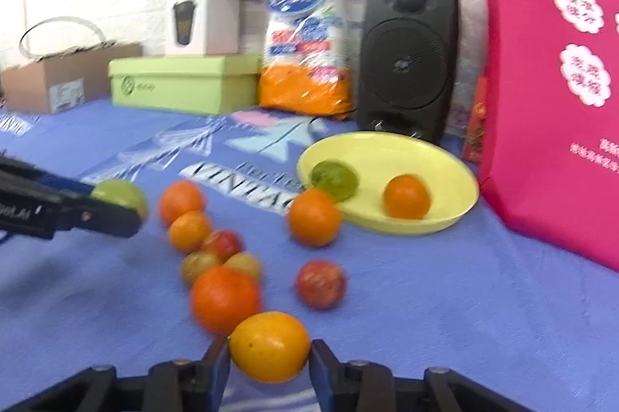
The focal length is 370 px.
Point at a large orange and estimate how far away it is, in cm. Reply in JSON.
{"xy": [313, 217], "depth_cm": 26.7}
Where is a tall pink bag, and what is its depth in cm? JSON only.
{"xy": [567, 172], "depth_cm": 25.5}
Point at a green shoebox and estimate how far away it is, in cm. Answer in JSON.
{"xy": [221, 84], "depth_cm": 49.0}
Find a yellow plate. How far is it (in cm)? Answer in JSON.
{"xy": [379, 157], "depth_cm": 39.9}
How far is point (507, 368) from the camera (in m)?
0.184
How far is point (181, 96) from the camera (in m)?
0.538
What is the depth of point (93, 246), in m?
0.274
